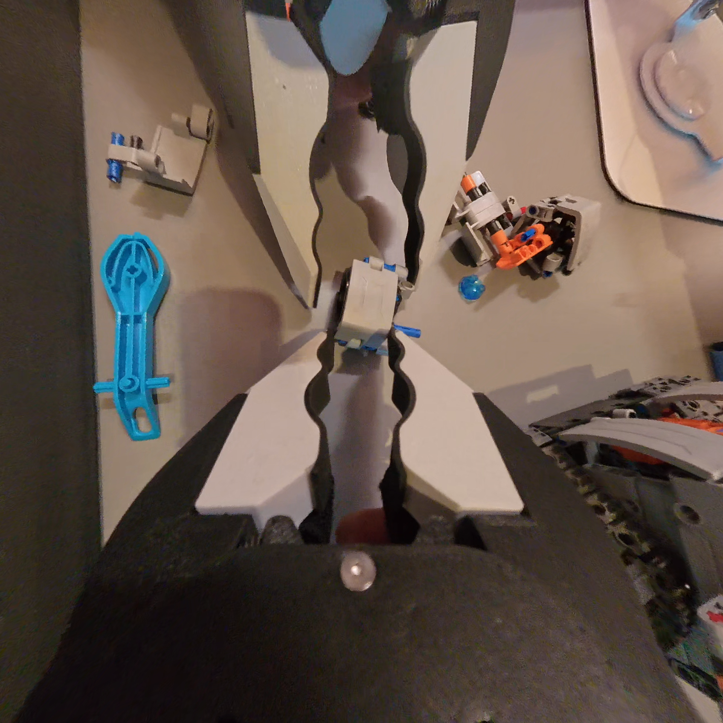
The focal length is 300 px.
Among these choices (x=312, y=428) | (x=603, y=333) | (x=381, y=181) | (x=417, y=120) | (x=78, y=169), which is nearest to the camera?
(x=312, y=428)

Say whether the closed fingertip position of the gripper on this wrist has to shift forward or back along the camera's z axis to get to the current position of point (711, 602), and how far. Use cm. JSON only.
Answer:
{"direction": "back", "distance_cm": 6.4}

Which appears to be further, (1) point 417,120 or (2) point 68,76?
(2) point 68,76

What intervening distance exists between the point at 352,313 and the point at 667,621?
15.9 centimetres

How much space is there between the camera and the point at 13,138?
13.0 cm

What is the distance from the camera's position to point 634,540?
0.373ft

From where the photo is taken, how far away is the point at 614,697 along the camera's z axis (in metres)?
0.038

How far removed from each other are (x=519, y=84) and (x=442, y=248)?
15.6cm

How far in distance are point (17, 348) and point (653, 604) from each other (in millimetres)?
253

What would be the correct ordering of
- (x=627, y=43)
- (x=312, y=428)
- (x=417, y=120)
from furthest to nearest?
(x=627, y=43) > (x=417, y=120) > (x=312, y=428)

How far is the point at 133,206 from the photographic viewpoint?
15.5 centimetres

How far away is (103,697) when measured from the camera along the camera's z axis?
0.038 metres

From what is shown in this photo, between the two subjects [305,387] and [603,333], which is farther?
[603,333]

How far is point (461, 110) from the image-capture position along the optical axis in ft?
0.381

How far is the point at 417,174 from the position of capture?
130 mm

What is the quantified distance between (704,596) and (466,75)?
195mm

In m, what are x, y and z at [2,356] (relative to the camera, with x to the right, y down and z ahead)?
(-0.140, -0.002, 0.118)

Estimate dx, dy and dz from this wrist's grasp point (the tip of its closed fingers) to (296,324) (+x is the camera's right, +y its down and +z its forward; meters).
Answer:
(-0.037, -0.006, 0.015)

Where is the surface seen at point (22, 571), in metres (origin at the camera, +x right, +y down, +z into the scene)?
(-0.125, 0.077, 0.112)

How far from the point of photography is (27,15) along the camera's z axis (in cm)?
13.9

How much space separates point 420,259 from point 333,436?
0.102m

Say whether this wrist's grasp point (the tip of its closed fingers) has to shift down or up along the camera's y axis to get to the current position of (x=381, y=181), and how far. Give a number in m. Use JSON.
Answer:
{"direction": "up", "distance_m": 0.099}

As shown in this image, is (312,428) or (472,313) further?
(472,313)

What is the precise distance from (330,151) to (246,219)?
0.227 ft

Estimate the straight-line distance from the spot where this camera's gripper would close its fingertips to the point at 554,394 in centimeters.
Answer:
14.0

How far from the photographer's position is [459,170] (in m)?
0.130

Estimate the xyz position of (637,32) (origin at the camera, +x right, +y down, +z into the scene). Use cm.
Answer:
(24.0, -28.6, 26.4)
